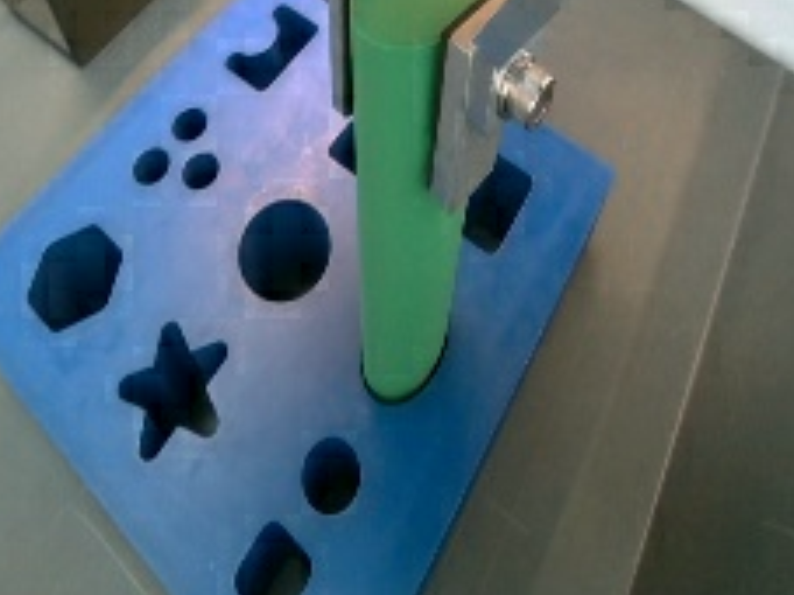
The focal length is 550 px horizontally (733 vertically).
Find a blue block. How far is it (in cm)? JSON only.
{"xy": [323, 589], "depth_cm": 19.4}
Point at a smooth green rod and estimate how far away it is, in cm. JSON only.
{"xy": [403, 1], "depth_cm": 12.5}
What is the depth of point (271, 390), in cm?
22.7
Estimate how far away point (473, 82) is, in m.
0.11
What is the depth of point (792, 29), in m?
0.06
